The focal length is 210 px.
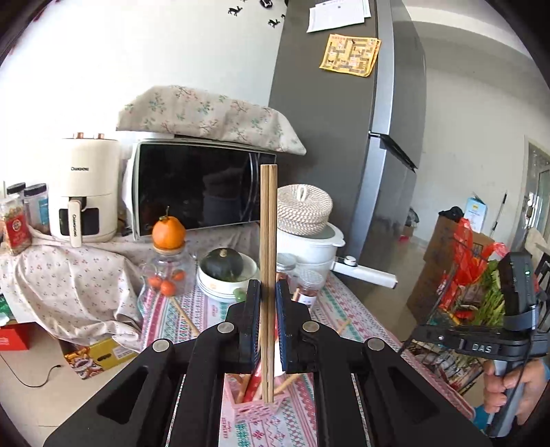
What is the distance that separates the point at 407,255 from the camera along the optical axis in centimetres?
205.0

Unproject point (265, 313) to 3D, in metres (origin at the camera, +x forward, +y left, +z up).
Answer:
(0.116, 0.002, -0.047)

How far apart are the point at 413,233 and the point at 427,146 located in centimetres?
127.3

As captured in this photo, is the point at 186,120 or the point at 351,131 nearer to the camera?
the point at 186,120

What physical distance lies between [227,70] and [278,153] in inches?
19.37

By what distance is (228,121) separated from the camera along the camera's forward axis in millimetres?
527

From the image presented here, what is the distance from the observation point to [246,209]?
72.8cm

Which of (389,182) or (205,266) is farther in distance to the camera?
(389,182)

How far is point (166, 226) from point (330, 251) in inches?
16.34

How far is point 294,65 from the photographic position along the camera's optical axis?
0.773m

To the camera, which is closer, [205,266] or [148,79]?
[205,266]

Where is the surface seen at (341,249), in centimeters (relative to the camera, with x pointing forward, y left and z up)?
(77.7, -27.8, -6.7)

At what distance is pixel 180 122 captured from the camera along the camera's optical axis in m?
0.432

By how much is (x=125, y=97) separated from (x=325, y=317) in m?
1.019

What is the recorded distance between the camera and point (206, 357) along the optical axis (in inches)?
2.31

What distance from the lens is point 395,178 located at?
0.771m

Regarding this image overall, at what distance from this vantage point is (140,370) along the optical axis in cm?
5.0
